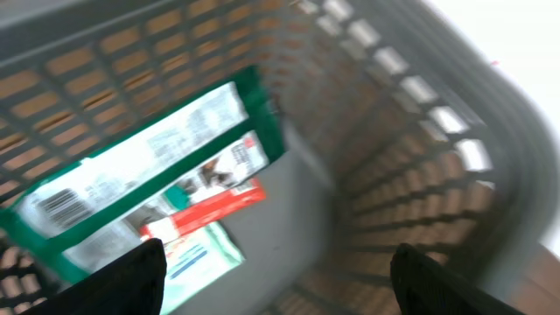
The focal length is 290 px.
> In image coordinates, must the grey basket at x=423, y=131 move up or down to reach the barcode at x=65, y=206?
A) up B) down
B
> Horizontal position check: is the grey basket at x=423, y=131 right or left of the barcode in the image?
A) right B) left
A
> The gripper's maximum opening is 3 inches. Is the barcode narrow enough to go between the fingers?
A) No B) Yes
B
